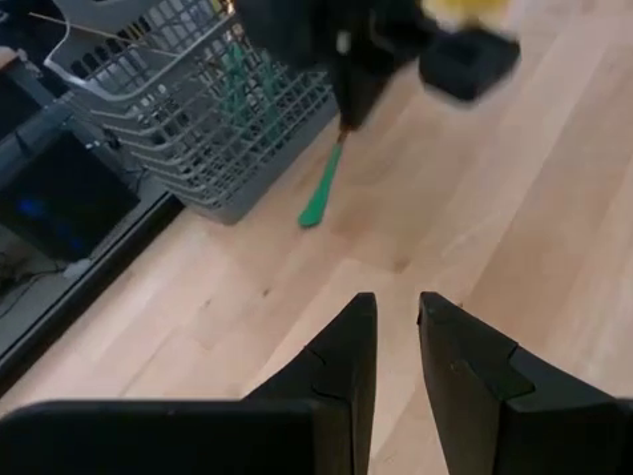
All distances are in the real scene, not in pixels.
Question: How far are point (359,316) and point (406,353) from each other?
Answer: Roughly 15.2 centimetres in a straight line.

Question: How far are point (506,212) and point (8,212) from each other?
Answer: Roughly 231.8 centimetres in a straight line.

Question: How far are point (323,268) and point (15,353) from each other?
Answer: Roughly 27.6 centimetres in a straight line.

